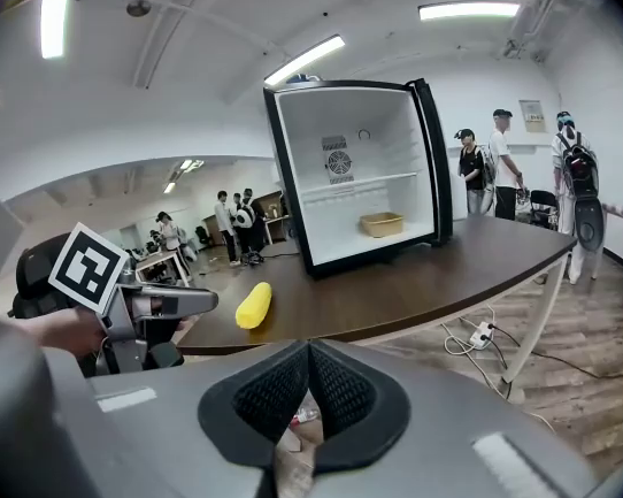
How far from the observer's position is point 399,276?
1.240ft

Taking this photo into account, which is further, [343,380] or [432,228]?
[432,228]

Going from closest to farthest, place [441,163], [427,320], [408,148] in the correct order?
[427,320] → [441,163] → [408,148]

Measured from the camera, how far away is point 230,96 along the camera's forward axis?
2533mm

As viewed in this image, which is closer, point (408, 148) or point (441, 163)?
point (441, 163)

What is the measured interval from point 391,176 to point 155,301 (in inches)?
22.30

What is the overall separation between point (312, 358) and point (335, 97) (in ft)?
1.79

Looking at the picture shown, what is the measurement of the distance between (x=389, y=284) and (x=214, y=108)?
12.824 ft

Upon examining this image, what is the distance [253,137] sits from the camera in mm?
3289

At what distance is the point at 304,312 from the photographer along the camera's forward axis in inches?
13.06

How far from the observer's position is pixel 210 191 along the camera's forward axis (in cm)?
476.8

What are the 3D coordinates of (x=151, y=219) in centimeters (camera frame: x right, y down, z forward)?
(-436.8, -82.1, 370.1)

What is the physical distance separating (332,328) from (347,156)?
569 mm

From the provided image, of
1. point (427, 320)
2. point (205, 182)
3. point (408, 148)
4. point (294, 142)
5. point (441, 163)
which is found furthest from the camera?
point (205, 182)

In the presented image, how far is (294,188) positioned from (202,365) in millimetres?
370

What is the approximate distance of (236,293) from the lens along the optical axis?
0.48 meters

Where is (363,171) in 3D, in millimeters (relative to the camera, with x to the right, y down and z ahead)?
(196, -288, 605)

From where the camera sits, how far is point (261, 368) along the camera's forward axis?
7.1 centimetres

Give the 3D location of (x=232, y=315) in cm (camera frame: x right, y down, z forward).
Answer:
(-18.2, 15.5, 36.7)

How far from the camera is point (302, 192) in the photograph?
0.42 metres

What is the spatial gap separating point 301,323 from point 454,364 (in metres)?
1.08

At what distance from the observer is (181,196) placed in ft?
14.85

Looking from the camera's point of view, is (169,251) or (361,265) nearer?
(361,265)
